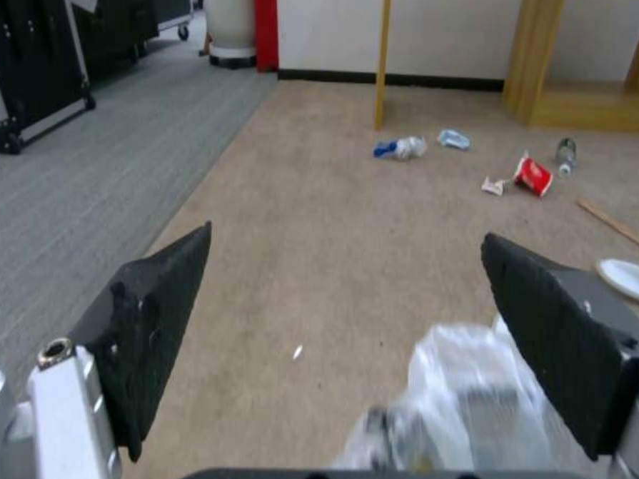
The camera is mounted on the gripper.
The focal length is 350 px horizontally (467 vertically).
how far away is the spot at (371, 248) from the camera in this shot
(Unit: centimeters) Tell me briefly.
The camera depth at the spot at (371, 248) is 84.8 cm.
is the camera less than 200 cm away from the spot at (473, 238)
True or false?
True
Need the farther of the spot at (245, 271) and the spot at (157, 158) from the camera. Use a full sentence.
Out of the spot at (245, 271) and the spot at (157, 158), the one further from the camera is the spot at (157, 158).
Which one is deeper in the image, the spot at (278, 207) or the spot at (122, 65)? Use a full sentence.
Between the spot at (122, 65) and the spot at (278, 207), the one lying at greater depth is the spot at (122, 65).
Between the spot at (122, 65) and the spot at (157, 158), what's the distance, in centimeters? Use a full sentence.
The real-world distance between the spot at (122, 65) and the spot at (157, 158) is approximately 141.1 cm.
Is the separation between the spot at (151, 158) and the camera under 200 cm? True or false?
True
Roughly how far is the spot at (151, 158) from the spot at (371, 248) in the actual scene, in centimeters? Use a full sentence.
From the spot at (151, 158) to the spot at (371, 248) it is 85.9 cm.
